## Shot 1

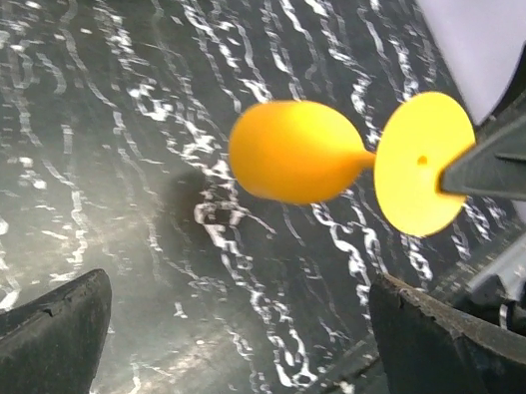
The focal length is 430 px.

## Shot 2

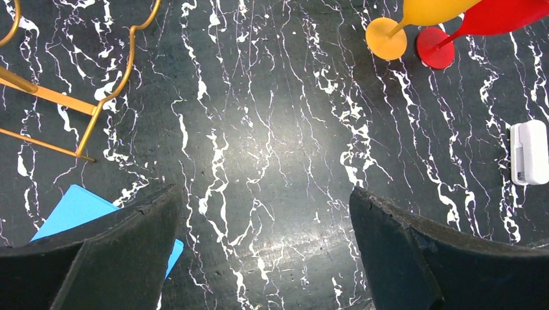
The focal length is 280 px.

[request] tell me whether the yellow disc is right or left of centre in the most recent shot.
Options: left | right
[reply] right
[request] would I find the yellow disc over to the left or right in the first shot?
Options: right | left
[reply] right
